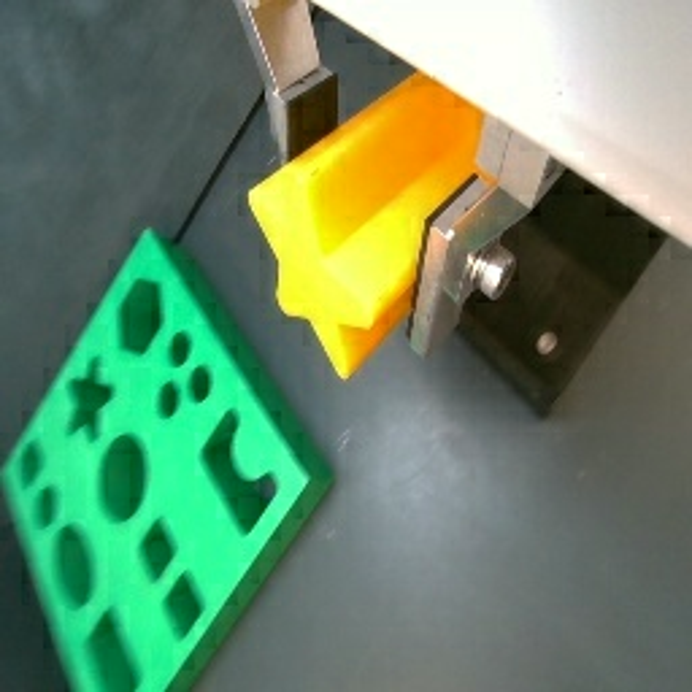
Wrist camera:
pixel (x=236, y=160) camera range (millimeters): 411
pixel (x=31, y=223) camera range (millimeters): 380
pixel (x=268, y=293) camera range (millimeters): 377
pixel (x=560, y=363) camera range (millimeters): 277
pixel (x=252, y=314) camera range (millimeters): 379
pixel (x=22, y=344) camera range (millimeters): 405
